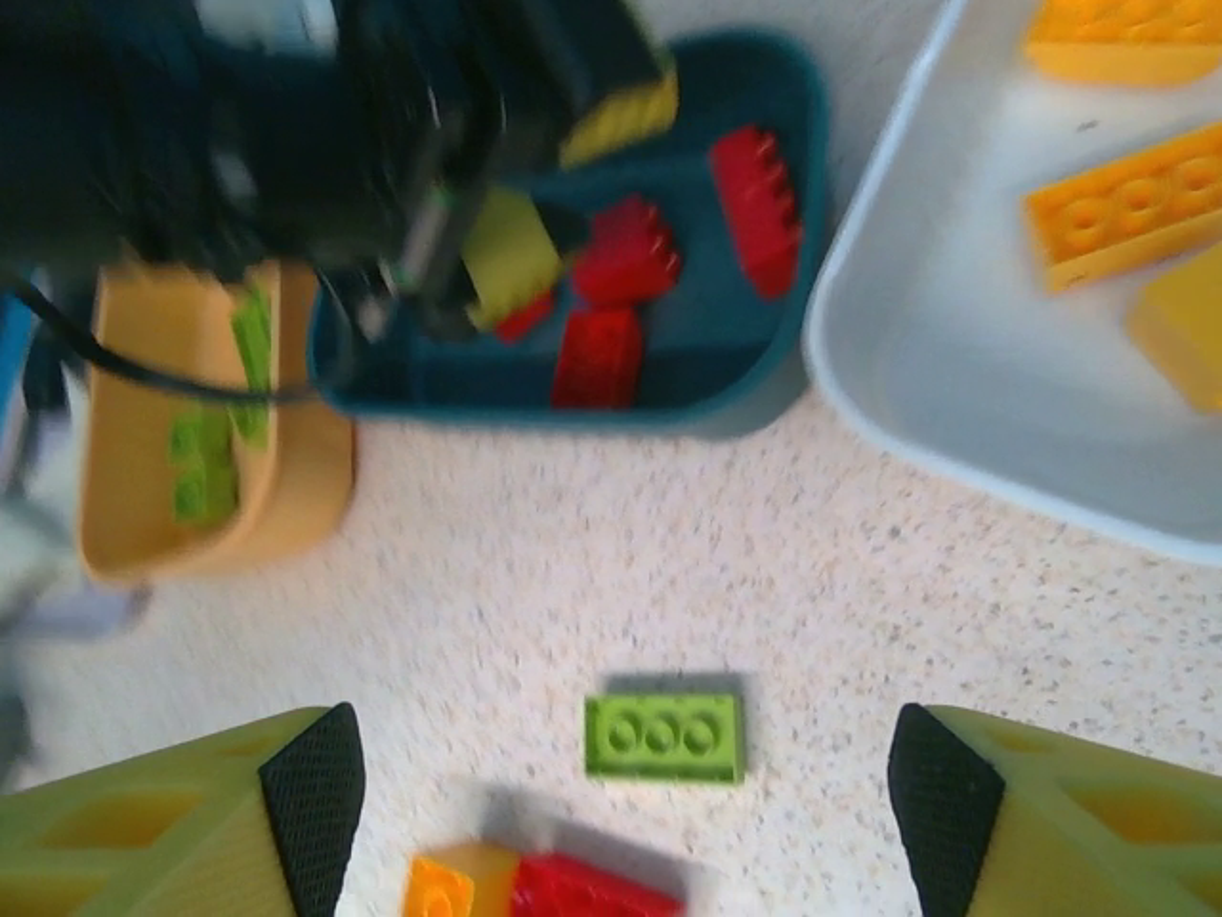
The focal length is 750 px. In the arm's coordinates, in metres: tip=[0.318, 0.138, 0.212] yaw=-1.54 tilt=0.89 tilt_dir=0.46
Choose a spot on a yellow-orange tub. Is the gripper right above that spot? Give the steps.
Yellow-orange tub: at (308, 488)
Spot straight below the gripper: (883, 726)
Offset right in the image ≈ -0.257 m
Offset up in the image ≈ 0.114 m
Image right, in the arm's axes = (cos(yaw), sin(yaw)) = (cos(-1.54), sin(-1.54)) = (0.031, -1.000)
Image up, in the arm's axes = (-sin(yaw), cos(yaw)) = (1.000, 0.031)
Move = offset right × image right + offset up × image up = -0.257 × (0.031, -1.000) + 0.114 × (1.000, 0.031) = (0.106, 0.261) m
New position = tip + move = (0.318, 0.138) + (0.106, 0.261) = (0.424, 0.399) m
Distance to move = √(0.106² + 0.261²) = 0.282 m
Lined up (within 0.02 m)? 0.282 ≥ 0.02, so no
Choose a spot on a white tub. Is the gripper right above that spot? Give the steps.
White tub: at (917, 402)
Spot straight below the gripper: (883, 726)
Offset right in the image ≈ 0.027 m
Offset up in the image ≈ 0.116 m
Image right, in the arm's axes = (cos(yaw), sin(yaw)) = (cos(-1.54), sin(-1.54)) = (0.031, -1.000)
Image up, in the arm's axes = (-sin(yaw), cos(yaw)) = (1.000, 0.031)
Move = offset right × image right + offset up × image up = 0.027 × (0.031, -1.000) + 0.116 × (1.000, 0.031) = (0.117, -0.023) m
New position = tip + move = (0.318, 0.138) + (0.117, -0.023) = (0.435, 0.115) m
Distance to move = √(0.117² + (-0.023)²) = 0.119 m
Lined up (within 0.02 m)? 0.119 ≥ 0.02, so no
